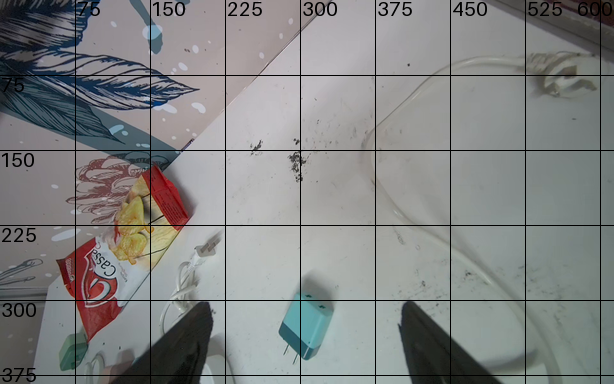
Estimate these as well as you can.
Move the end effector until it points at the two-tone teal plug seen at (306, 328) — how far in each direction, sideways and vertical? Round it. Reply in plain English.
Slide 0 cm to the right and 12 cm down.
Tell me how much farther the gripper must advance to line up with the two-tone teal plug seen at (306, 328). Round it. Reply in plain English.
7 cm ahead.
